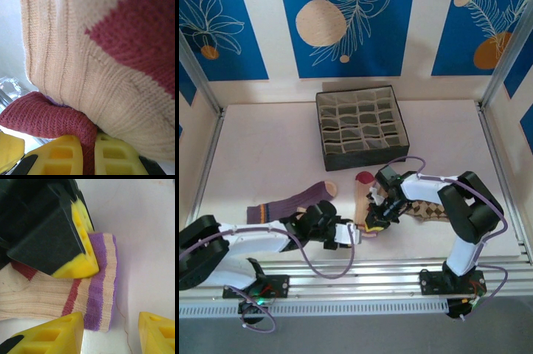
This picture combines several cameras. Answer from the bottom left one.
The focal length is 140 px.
whats the distance gripper tips -> the beige sock at (35, 295)
I need it in inches. about 3.9 in
